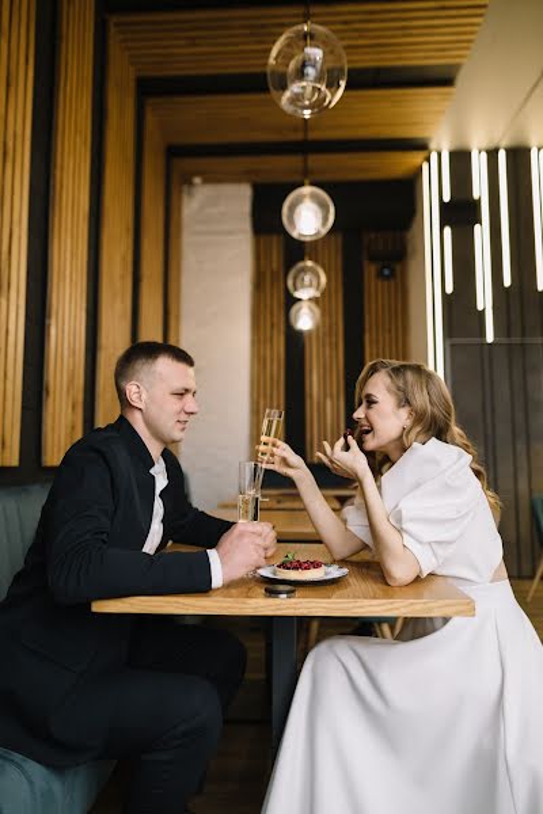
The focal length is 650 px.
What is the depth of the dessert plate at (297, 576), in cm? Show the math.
Edges: (256, 574), (347, 574)
True size ≈ 22.9 cm
Size in the image = 347 - 256 = 91 px
Distance from the camera = focal length * true size / size in the image = 650 * 22.9 / 91 = 163.6 cm
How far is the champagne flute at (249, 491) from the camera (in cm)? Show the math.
Edges: (251, 461), (248, 521)
True size ≈ 16.8 cm
Size in the image = sqrt((251 - 248)^2 + (521 - 461)^2) = 60 px
Distance from the camera = focal length * true size / size in the image = 650 * 16.8 / 60 = 182.0 cm
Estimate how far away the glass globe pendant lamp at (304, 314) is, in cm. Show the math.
Edges: (304, 300), (304, 333)
True size ≈ 29.8 cm
Size in the image = 333 - 300 = 33 px
Distance from the camera = focal length * true size / size in the image = 650 * 29.8 / 33 = 587.0 cm
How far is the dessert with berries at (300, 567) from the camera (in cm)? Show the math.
Edges: (275, 568), (325, 571)
True size ≈ 12.6 cm
Size in the image = sqrt((325 - 275)^2 + (571 - 568)^2) = 50 px
Distance from the camera = focal length * true size / size in the image = 650 * 12.6 / 50 = 163.8 cm
